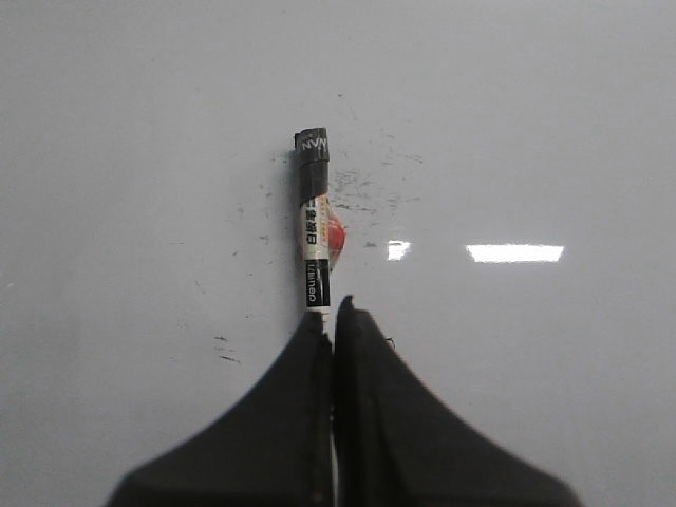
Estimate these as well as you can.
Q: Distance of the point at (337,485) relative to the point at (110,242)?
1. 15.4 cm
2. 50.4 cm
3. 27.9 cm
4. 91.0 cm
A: 3
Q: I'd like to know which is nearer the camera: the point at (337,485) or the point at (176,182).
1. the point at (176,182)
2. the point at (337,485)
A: 2
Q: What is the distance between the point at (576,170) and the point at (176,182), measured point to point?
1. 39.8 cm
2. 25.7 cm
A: 2
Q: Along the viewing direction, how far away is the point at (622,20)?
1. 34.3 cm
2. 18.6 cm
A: 1
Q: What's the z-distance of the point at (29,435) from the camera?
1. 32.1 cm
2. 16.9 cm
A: 1
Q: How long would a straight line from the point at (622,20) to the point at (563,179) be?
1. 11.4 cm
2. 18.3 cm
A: 1
